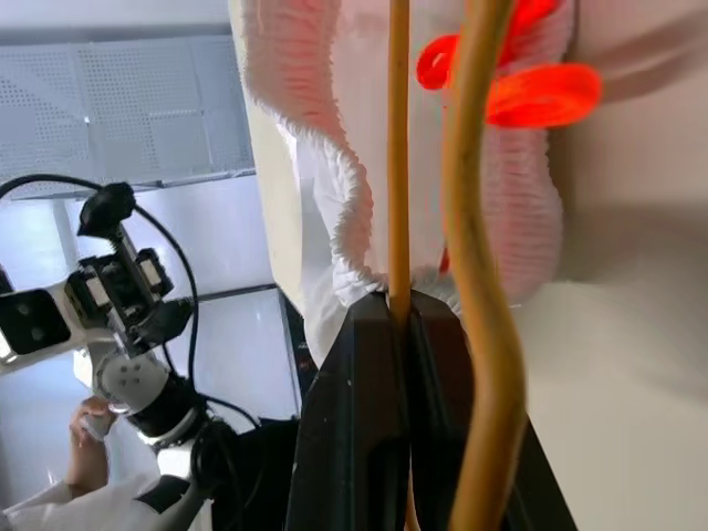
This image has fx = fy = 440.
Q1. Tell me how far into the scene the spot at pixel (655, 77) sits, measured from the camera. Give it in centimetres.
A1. 11.7 cm.

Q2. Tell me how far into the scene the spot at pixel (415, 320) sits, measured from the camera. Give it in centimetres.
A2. 7.4 cm.

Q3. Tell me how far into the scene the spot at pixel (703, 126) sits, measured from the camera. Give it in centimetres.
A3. 11.0 cm.

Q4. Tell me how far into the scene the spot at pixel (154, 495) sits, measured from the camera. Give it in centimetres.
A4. 41.2 cm.

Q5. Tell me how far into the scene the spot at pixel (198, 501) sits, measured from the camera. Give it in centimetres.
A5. 42.1 cm.

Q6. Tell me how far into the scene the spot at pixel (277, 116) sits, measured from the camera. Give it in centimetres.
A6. 12.3 cm.

